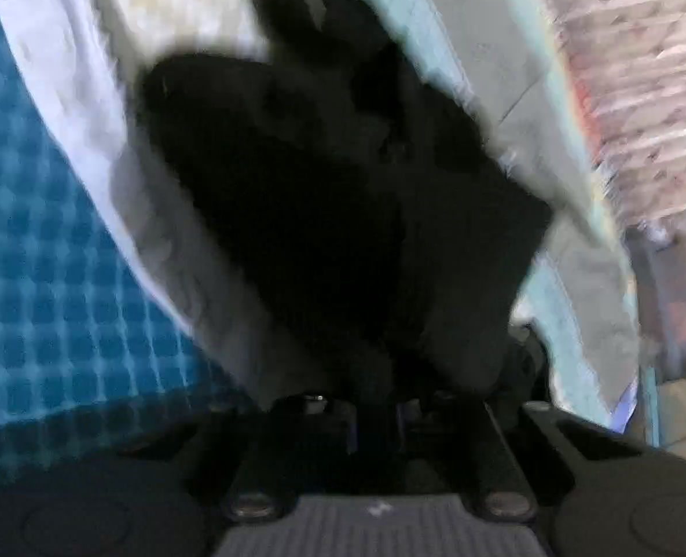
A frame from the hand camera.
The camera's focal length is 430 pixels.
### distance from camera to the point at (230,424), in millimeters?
~88 millimeters

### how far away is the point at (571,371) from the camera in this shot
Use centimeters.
~61.1 centimeters

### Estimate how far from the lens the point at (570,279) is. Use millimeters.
~576 millimeters

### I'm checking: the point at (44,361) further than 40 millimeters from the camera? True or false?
True

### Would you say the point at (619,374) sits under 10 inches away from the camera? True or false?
False

